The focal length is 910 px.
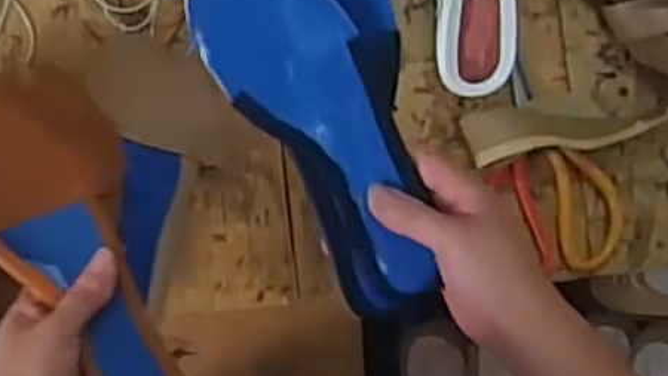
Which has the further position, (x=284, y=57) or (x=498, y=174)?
(x=498, y=174)

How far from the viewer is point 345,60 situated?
509 mm

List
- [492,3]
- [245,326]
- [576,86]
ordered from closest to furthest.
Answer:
[492,3], [576,86], [245,326]

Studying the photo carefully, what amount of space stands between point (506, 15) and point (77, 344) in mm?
395

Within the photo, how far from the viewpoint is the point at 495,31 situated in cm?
70.1

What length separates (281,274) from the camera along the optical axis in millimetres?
708

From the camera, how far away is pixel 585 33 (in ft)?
2.546

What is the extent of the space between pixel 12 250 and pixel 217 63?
6.85 inches

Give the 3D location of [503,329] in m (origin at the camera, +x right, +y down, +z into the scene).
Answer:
(0.094, 0.079, 0.518)

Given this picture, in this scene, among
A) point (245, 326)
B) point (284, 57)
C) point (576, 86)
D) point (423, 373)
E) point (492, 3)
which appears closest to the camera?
point (284, 57)

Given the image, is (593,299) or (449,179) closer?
(449,179)

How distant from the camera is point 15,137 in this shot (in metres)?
0.541

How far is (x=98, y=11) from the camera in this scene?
0.699 metres

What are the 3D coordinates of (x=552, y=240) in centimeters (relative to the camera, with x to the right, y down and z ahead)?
(17.4, 4.2, 75.1)

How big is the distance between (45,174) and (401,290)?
0.229 metres

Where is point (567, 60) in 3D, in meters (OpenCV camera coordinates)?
(0.191, -0.105, 0.773)

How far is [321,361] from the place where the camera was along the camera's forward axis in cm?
95.9

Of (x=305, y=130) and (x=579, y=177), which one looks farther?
(x=579, y=177)

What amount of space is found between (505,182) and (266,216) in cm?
19.5

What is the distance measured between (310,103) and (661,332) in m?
0.833

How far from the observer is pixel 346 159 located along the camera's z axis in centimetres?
53.2

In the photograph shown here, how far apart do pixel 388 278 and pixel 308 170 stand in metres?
0.083

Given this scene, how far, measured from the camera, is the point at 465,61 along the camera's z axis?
70.4 centimetres
